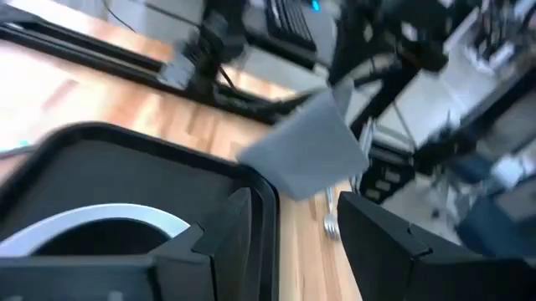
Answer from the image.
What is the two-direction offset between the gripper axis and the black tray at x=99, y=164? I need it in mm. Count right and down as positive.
[-261, 94]
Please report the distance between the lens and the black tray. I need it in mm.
394
